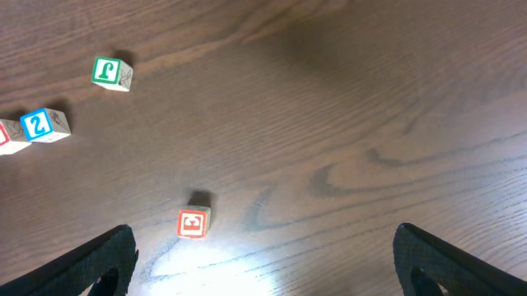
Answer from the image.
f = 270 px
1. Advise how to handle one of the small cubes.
Grip gently by opposite sides.
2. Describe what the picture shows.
Several small white cubes with coloured borders and markings sit on a dark wooden surface, with dark gripper fingers at the lower corners.
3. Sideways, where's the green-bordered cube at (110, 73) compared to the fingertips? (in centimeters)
17cm left.
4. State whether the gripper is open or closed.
The gripper is open.
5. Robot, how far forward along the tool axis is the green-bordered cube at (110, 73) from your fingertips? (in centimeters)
23cm.
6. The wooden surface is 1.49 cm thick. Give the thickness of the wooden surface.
1.49 cm
